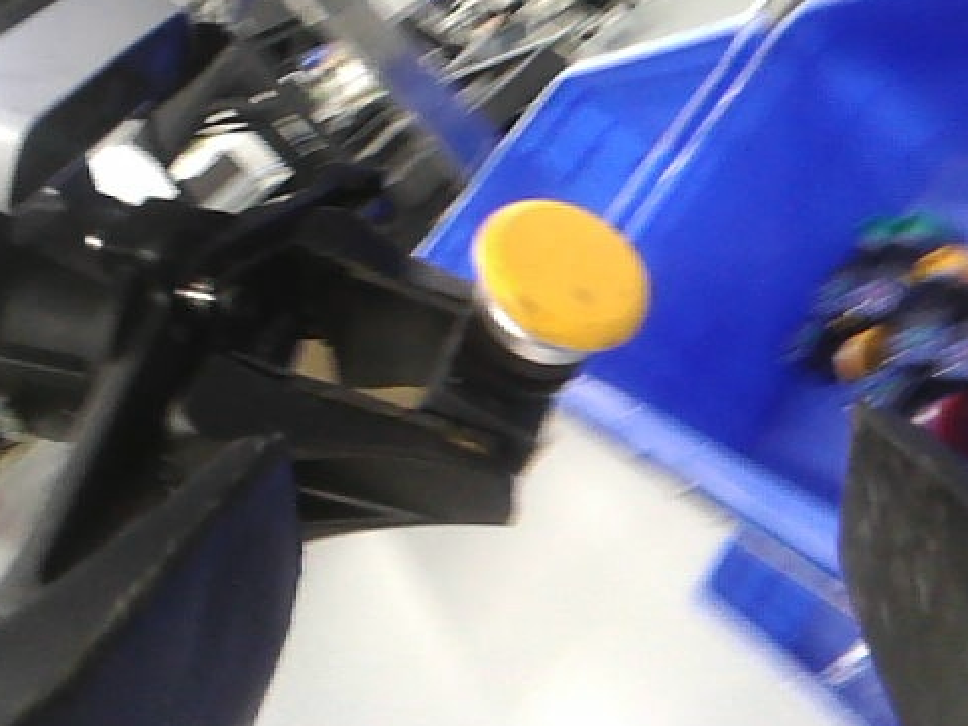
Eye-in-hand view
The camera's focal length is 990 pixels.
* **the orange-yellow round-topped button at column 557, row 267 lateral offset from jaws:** left by 0.2 centimetres
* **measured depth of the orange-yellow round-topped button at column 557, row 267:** 19.9 centimetres
